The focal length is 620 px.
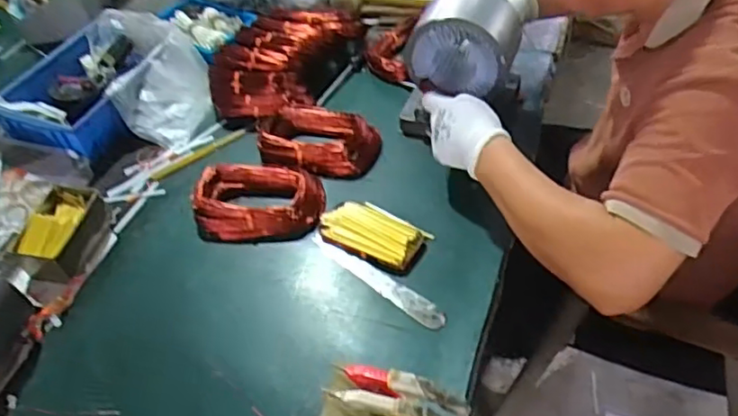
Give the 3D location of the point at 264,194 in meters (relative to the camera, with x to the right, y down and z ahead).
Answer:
(-0.158, -0.021, 0.934)

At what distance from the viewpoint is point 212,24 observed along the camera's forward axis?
1.280 metres

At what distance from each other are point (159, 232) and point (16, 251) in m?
0.196

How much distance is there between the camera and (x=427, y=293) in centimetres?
80.1

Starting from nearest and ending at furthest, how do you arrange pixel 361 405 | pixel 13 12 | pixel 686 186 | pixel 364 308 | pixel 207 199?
pixel 361 405
pixel 686 186
pixel 364 308
pixel 207 199
pixel 13 12

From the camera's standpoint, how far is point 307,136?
102.1cm

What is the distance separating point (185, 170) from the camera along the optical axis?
104.5cm

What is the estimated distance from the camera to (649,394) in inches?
58.17

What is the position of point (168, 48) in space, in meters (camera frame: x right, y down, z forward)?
(-0.375, -0.299, 1.158)

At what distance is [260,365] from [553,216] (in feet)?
1.306

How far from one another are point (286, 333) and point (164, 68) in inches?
23.62

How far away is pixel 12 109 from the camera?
1.106 meters

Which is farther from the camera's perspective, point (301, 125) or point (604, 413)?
point (604, 413)

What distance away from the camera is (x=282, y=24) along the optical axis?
1.167 metres

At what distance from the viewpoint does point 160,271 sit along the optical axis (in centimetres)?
90.0

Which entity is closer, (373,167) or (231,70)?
(373,167)

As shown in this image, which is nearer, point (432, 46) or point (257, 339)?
point (257, 339)

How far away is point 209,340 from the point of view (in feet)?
2.661

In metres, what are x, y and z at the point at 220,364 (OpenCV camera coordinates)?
(-0.184, 0.194, 0.767)

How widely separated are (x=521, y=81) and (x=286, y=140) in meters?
0.430

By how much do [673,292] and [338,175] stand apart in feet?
1.826

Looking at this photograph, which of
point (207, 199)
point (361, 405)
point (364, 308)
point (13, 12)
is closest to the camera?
point (361, 405)

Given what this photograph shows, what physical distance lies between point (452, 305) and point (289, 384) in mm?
222
